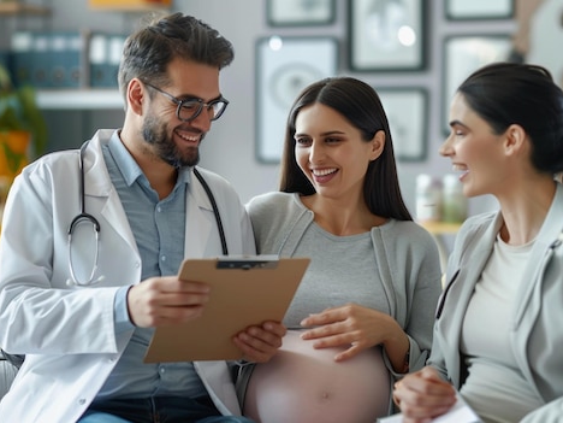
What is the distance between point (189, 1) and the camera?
198 inches

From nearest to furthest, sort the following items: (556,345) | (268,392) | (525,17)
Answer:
(556,345) → (268,392) → (525,17)

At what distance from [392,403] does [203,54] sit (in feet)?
2.86

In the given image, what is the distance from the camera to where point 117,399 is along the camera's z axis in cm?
212

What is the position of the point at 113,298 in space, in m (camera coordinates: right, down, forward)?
(-0.33, 0.17, 1.98)

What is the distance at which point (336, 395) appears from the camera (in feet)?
7.16

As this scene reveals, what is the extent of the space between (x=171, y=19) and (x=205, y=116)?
0.23 meters

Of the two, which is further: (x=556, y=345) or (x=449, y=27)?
(x=449, y=27)

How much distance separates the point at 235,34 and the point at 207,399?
121 inches

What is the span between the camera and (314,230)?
2395 millimetres

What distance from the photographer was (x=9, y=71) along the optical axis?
195 inches

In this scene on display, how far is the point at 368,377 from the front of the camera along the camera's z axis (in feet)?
7.25

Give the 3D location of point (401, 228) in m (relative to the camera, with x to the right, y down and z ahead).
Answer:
(0.28, 0.04, 2.40)

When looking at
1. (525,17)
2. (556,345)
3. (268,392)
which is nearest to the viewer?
(556,345)

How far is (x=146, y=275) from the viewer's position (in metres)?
2.18

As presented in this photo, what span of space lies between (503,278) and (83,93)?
10.5ft

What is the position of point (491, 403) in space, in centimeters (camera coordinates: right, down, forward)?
(40, 37, 195)

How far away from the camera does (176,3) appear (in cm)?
504

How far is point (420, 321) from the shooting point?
235 cm

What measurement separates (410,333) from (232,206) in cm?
51

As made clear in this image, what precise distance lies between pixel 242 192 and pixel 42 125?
1025 millimetres

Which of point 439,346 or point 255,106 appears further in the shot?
point 255,106

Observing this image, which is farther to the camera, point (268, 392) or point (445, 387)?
point (268, 392)
